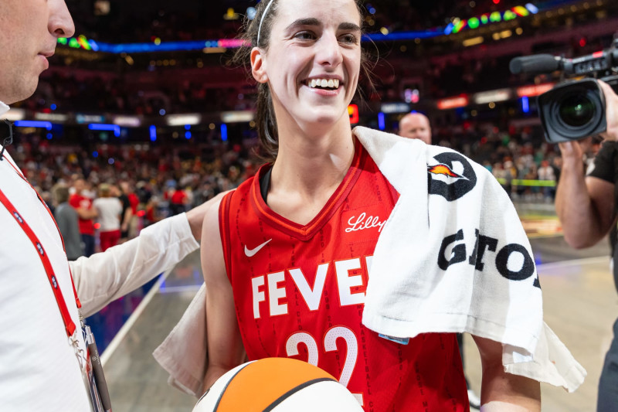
The red basketball jersey at (331,295) nearer to the lens than the orange and white basketball at (278,389)? Write 1 for yes and 0 for no.
0

What's the distance from my viewpoint to the white towel over shoulder at (458,260), in cm?
99.7 centimeters

Point (270,255) or the camera lens at (576,110): which one is farther away from the camera?
the camera lens at (576,110)

Depth estimate for point (393,243), please. Measure in cm.
102.7 centimeters

Does point (483,239) sit beyond the 80 centimeters mark from the camera? Write 1 for yes and 0 for no.
1

Range to point (604,192), in cm?
153.9 centimeters

